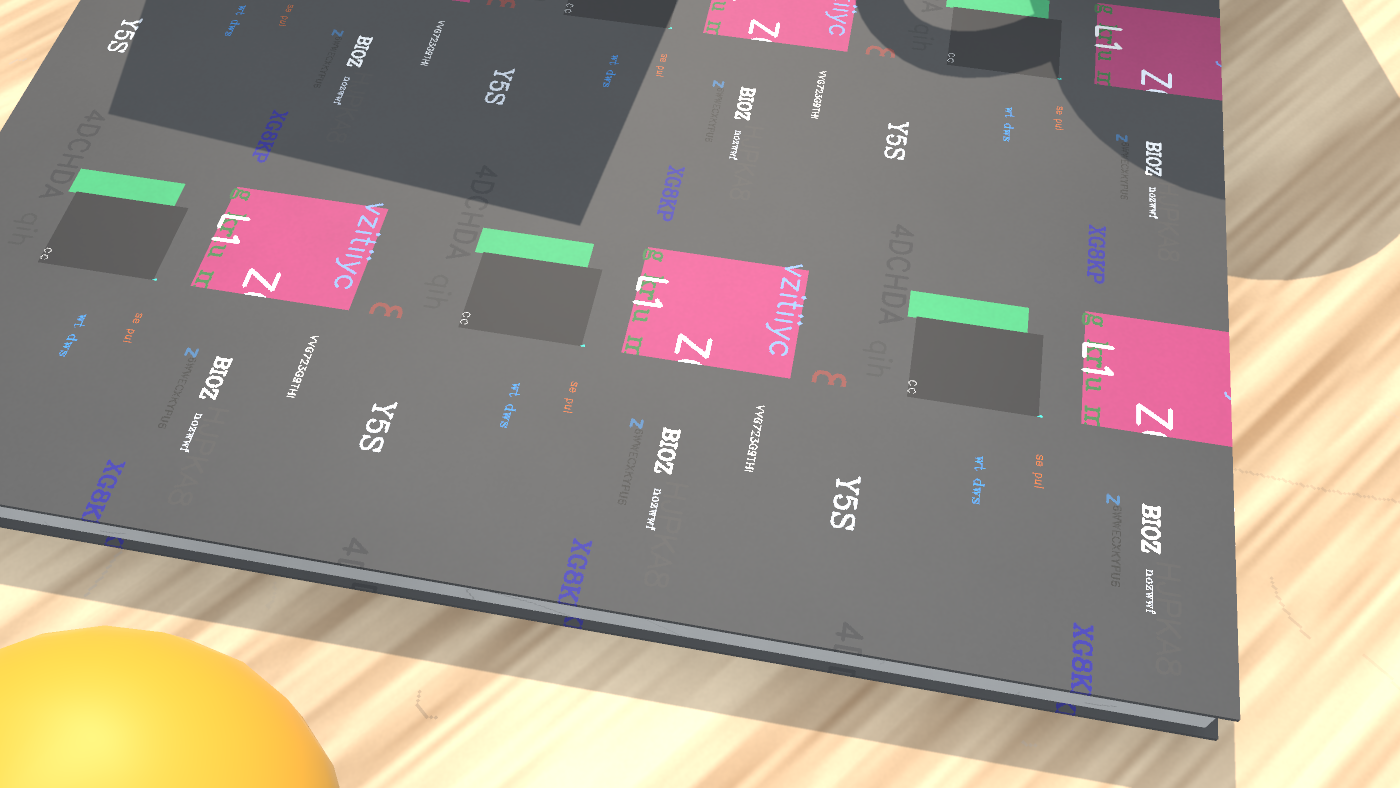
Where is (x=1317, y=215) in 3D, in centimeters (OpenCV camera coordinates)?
(12.4, -3.6, 26.3)

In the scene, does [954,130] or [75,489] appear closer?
[75,489]

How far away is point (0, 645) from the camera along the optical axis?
0.711 feet

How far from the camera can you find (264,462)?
222 mm

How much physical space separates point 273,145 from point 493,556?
0.101 metres

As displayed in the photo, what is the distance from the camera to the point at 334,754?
0.680 ft

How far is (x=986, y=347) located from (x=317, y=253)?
0.406 feet

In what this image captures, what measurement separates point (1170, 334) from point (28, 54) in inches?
9.63

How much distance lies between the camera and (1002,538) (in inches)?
8.44

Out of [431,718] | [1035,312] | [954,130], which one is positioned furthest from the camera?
[954,130]

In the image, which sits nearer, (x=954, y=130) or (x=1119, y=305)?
(x=1119, y=305)

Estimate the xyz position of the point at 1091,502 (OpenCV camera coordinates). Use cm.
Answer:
(6.5, 1.8, 21.8)

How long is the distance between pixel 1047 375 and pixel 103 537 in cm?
16.6

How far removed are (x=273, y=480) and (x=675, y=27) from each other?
0.125 m

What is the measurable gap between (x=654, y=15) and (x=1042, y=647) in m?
0.153

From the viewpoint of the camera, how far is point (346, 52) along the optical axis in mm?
271

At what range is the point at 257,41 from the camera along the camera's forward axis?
273 millimetres

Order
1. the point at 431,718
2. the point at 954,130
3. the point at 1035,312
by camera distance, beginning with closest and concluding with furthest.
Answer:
the point at 431,718
the point at 1035,312
the point at 954,130

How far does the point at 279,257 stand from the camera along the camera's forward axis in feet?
0.801

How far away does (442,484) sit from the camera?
220 millimetres

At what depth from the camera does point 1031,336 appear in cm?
23.5

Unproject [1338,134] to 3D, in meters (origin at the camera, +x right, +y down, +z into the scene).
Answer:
(0.133, -0.054, 0.274)
